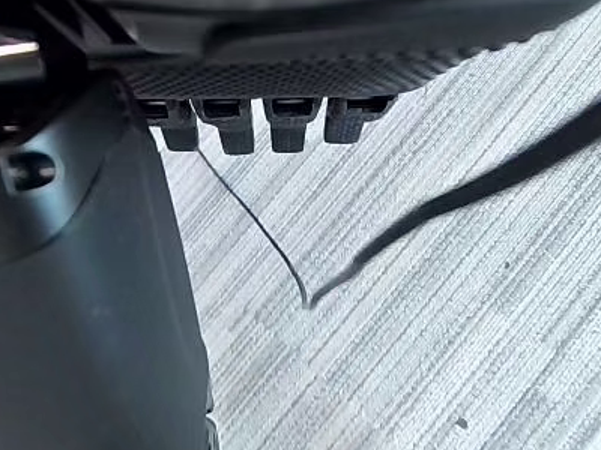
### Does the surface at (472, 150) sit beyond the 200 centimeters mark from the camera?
No

